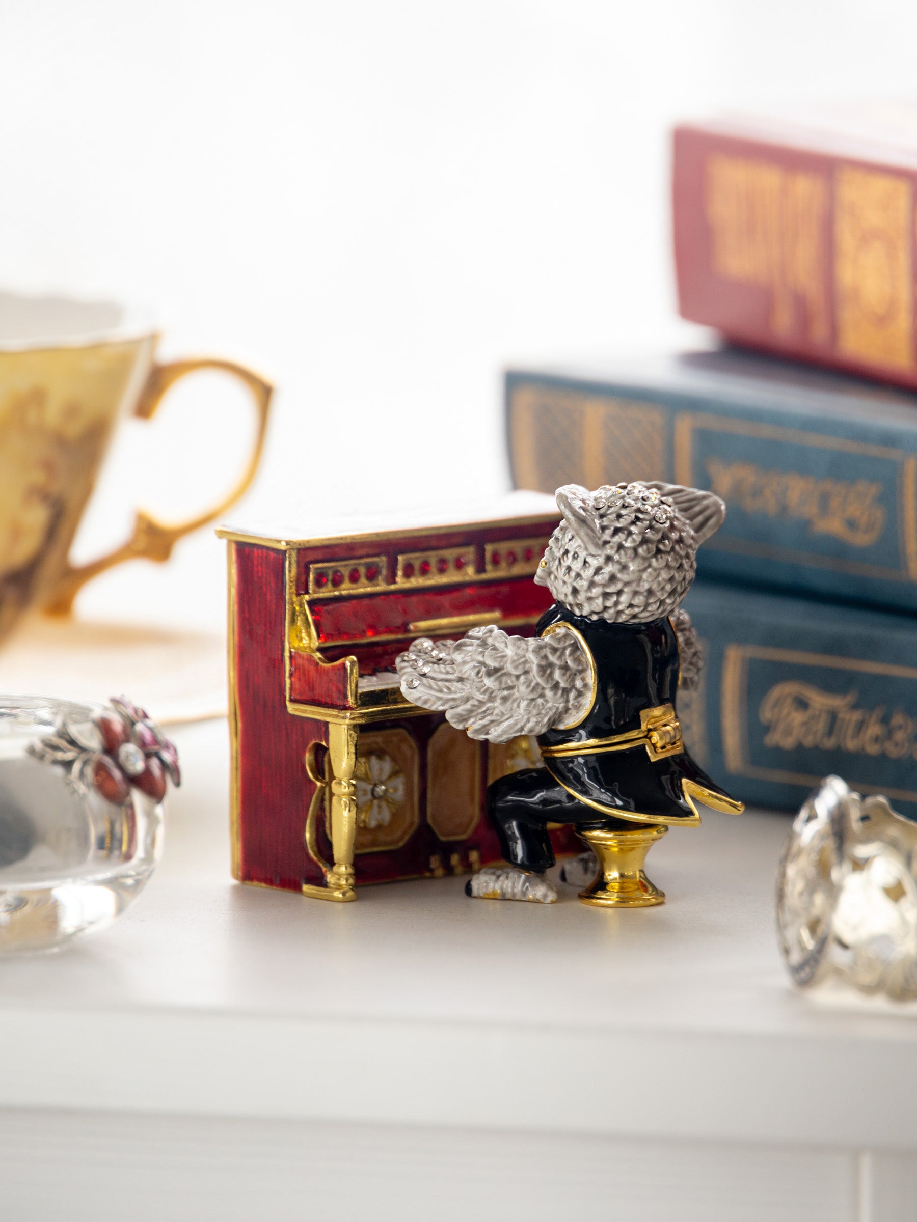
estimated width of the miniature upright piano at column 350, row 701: 53 mm
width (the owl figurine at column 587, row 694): 49 mm
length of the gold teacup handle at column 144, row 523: 52 mm
